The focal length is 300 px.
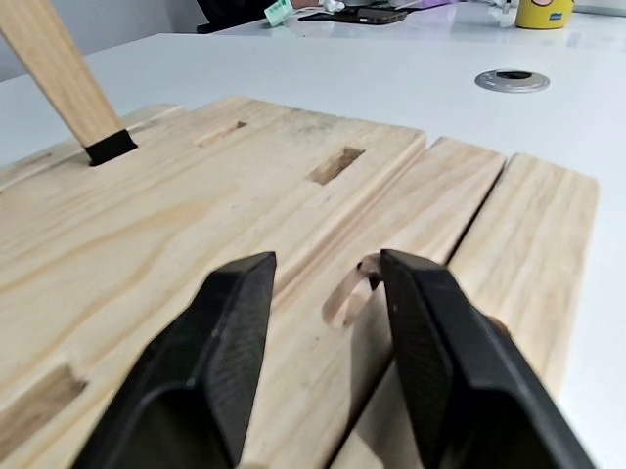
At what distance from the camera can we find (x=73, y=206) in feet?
0.490

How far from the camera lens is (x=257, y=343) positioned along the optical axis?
82 mm

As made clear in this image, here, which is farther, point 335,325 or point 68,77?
point 68,77

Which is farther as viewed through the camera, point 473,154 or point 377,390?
point 473,154

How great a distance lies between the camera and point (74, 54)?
0.517 feet

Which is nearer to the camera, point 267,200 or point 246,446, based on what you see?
point 246,446

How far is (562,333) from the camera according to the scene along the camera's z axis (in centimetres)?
8.8

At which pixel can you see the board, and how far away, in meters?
[197,196], 0.144 meters

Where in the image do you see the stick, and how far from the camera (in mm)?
[65,68], 157 mm

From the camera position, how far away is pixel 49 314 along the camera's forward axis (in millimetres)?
103

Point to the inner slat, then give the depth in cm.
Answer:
(431,186), 13.8 cm

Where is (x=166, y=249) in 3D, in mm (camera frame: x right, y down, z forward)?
(-60, 0, 119)

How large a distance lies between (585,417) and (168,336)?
11.6 centimetres

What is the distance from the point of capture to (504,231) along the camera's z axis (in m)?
0.116

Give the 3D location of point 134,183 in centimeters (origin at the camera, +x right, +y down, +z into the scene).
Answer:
(-9.7, -3.6, 15.9)

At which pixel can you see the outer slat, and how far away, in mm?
[538, 215], 121 mm

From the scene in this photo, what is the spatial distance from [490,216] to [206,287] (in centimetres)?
11.2

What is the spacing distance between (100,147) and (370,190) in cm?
16.5

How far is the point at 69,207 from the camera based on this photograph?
0.489ft

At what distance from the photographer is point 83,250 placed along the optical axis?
0.124m

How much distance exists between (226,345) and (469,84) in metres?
0.332
